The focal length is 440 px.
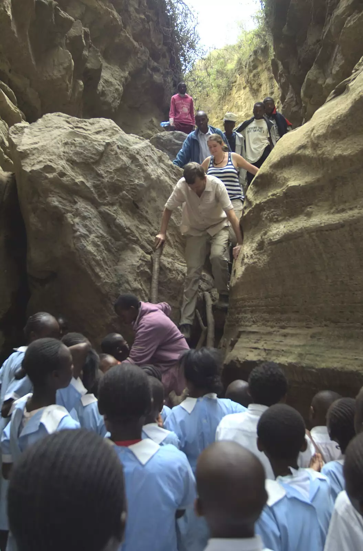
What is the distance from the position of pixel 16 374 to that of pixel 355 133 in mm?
3320

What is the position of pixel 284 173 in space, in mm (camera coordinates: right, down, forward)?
(1038, -1026, 4418)

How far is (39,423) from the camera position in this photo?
2.24 metres

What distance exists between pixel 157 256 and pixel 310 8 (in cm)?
686

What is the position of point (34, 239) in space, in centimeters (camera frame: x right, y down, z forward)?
(-165, -41, 495)

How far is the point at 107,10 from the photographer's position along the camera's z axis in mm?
10906

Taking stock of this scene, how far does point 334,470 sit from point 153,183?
4.35 m

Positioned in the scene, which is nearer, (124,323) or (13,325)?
(124,323)

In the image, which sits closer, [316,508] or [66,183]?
[316,508]

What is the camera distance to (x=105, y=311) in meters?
4.90

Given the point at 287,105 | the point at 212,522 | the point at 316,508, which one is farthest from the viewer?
the point at 287,105

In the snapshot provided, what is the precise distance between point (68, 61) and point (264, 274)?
657cm

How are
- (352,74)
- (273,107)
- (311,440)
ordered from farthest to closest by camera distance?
(273,107) → (352,74) → (311,440)

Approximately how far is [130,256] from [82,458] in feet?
13.7

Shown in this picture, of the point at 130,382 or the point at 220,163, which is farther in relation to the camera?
the point at 220,163

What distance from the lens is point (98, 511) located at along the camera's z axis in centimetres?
102

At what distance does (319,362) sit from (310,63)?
25.0 feet

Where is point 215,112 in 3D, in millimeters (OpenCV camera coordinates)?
(1575, -7551, 20312)

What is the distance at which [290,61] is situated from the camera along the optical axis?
994 centimetres

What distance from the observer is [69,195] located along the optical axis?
5.00 m

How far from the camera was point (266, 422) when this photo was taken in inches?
84.0

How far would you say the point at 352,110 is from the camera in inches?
150

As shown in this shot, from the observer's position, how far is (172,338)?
3.91 meters
